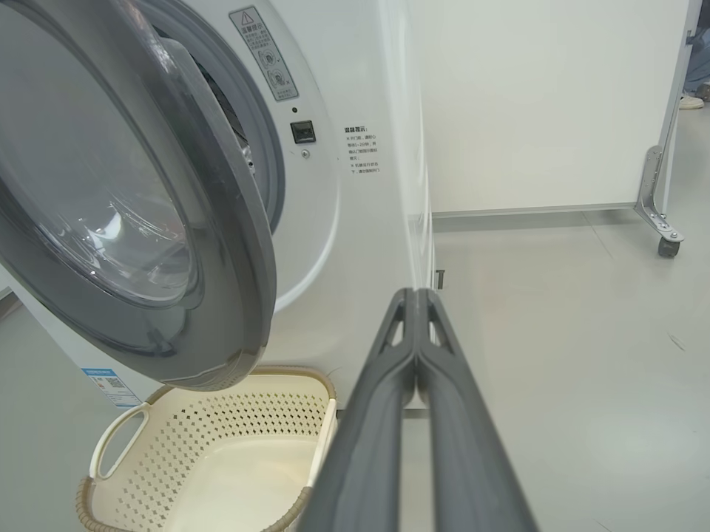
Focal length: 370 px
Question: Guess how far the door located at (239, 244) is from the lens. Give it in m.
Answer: The camera is 0.235 meters from the door located at (239, 244).

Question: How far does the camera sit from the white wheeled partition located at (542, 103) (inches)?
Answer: 29.4 inches from the camera.

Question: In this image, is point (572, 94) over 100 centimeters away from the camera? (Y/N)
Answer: N

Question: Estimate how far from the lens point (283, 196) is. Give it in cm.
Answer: Its depth is about 37.5 centimeters.

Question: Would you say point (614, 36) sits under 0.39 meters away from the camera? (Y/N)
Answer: N

